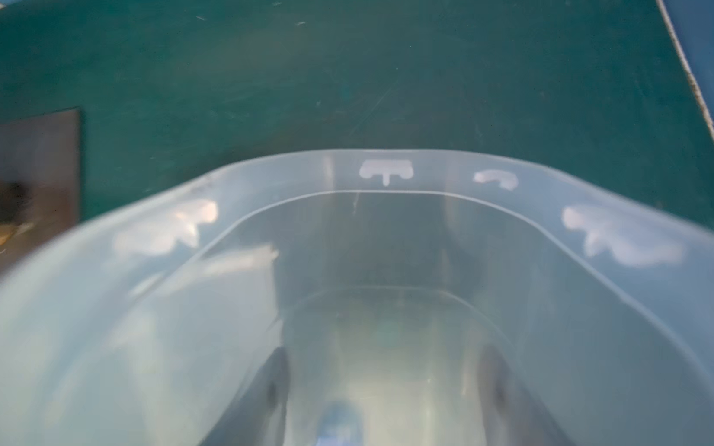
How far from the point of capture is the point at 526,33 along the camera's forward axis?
0.19 metres

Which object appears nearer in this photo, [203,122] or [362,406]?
[362,406]

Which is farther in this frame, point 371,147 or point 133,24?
point 133,24

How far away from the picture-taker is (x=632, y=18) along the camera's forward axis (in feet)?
0.59

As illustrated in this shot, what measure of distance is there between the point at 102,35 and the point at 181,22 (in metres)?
0.07

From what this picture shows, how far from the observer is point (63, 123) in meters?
0.24

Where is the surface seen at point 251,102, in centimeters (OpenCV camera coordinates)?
(-7.9, -8.6, 22.1)

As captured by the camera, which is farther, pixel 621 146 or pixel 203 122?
pixel 203 122

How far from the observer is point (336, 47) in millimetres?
213

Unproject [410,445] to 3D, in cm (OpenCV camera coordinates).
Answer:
(3.5, 13.0, 19.1)

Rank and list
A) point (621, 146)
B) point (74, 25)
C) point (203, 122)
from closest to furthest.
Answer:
point (621, 146) → point (203, 122) → point (74, 25)

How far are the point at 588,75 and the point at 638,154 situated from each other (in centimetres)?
6.0

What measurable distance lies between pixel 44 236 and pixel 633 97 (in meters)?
0.44

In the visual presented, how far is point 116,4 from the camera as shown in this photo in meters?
0.24

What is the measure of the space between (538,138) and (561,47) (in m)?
0.07

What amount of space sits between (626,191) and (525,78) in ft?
0.32

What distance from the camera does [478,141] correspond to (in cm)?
19.5

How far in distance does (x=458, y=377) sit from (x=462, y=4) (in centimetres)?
24.2

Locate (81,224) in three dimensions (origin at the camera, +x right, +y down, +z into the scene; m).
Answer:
(-0.206, 0.000, 0.236)

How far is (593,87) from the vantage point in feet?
0.60

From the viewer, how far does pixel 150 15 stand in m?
0.24

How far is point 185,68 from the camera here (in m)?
0.23

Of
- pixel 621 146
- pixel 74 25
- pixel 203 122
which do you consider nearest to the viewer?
pixel 621 146
